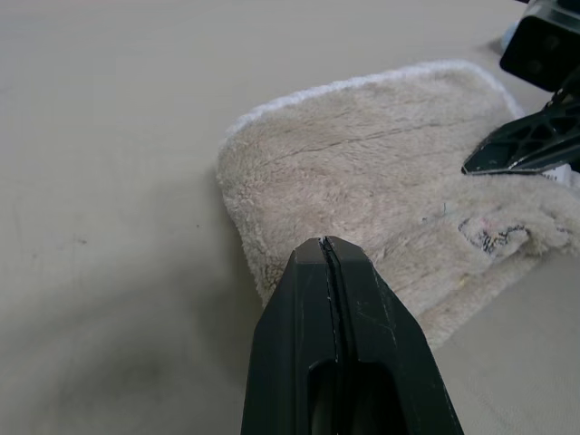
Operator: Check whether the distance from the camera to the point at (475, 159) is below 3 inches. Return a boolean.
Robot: False
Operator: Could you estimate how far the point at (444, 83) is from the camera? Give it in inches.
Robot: 6.5
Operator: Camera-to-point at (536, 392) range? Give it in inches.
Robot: 5.1
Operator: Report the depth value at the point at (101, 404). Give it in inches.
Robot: 4.6
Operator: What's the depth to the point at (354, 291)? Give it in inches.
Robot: 2.7
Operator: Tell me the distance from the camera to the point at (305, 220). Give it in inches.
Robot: 4.5
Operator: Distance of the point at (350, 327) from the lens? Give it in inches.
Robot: 2.4
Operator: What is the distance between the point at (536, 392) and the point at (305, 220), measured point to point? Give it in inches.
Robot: 4.3
